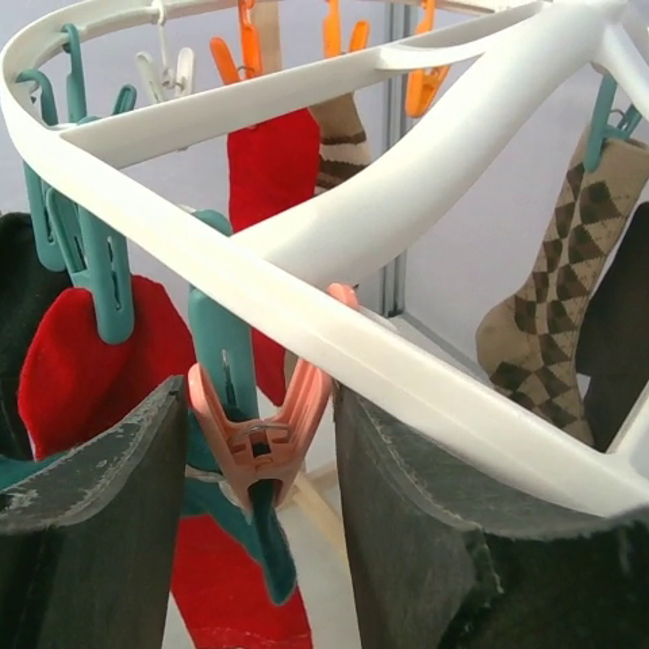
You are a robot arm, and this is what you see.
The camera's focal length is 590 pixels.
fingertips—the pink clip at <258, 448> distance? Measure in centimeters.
1.4 centimeters.
